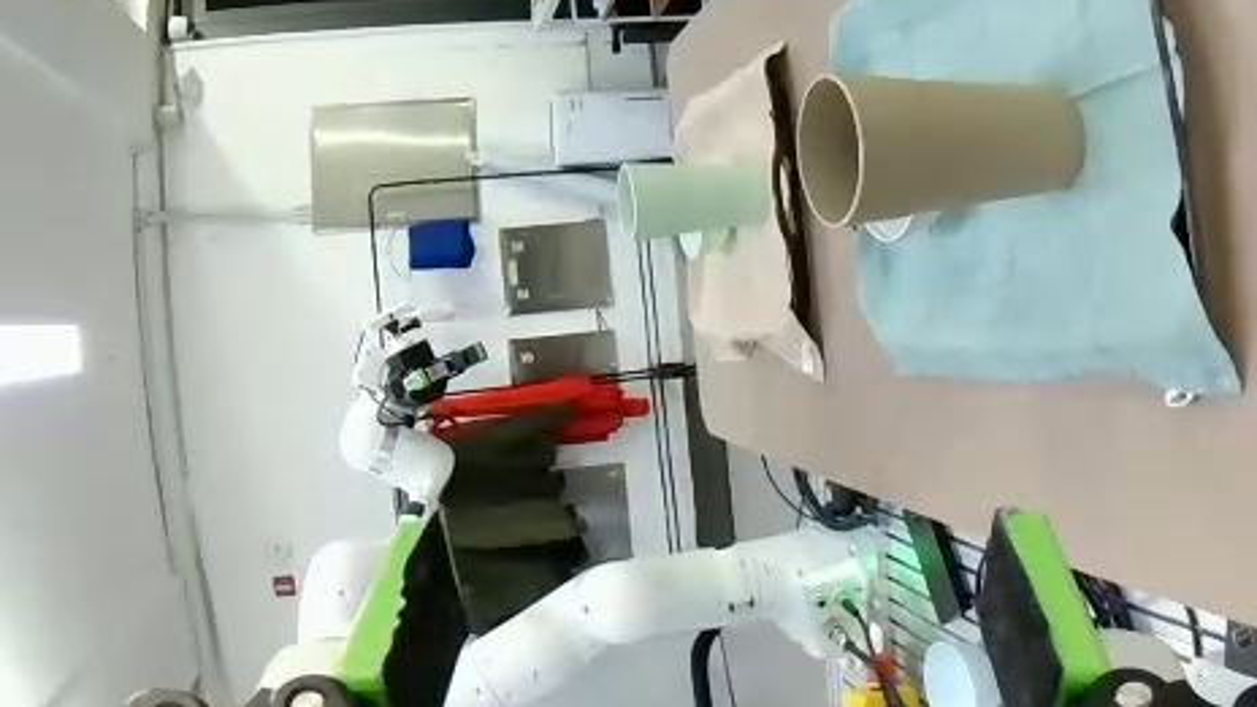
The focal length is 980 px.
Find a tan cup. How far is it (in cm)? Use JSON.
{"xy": [889, 150], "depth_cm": 51.0}
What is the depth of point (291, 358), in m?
4.391
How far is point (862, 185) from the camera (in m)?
0.513
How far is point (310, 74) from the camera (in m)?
4.522
